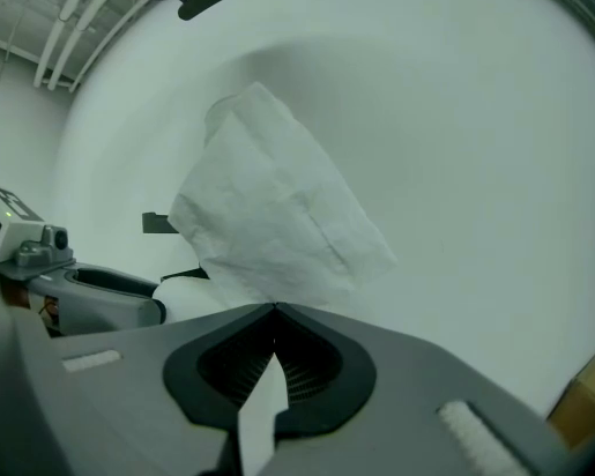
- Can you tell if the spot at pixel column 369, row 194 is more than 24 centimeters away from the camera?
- no
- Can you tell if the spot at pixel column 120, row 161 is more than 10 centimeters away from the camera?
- yes
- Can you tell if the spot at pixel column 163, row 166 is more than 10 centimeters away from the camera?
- yes
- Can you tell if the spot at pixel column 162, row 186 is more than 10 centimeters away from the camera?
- yes
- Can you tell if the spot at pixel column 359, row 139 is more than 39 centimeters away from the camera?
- no
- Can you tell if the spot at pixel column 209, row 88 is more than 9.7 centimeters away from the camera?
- yes
